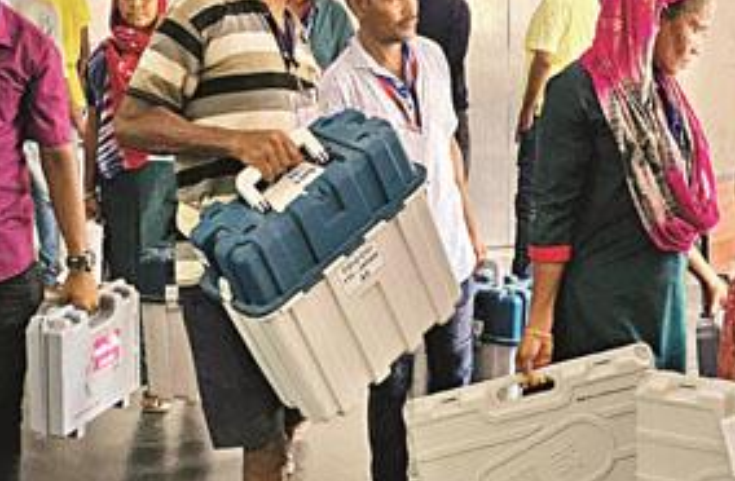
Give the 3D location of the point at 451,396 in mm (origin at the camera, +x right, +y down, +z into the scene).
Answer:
(159, 296, 2784)

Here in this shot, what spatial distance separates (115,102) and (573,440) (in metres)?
2.66

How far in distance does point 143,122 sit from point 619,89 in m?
0.89

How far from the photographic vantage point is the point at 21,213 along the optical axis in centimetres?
341

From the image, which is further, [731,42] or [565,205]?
[731,42]

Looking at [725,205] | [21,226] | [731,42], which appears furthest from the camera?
[731,42]

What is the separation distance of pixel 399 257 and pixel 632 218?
0.47 m

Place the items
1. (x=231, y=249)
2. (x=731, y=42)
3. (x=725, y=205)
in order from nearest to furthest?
(x=231, y=249) < (x=725, y=205) < (x=731, y=42)

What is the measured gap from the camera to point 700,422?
2.50m

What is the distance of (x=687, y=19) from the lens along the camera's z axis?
2.81 metres

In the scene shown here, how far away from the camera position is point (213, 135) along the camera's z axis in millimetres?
2719

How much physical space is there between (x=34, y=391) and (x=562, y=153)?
1479 millimetres

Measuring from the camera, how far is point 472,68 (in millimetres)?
8144

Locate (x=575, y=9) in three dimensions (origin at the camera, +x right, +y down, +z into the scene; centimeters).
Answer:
(83, -92, 583)

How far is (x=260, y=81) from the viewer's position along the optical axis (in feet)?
9.25

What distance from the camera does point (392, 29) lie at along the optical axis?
11.5ft

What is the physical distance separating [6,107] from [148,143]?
0.70 m

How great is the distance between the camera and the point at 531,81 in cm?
607

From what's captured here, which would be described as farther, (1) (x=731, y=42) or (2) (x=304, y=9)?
(1) (x=731, y=42)

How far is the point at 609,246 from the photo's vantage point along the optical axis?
287 centimetres

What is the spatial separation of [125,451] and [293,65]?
6.89 feet

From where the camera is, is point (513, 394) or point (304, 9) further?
point (304, 9)

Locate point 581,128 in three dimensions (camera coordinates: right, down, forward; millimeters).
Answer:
(410, -216, 2822)
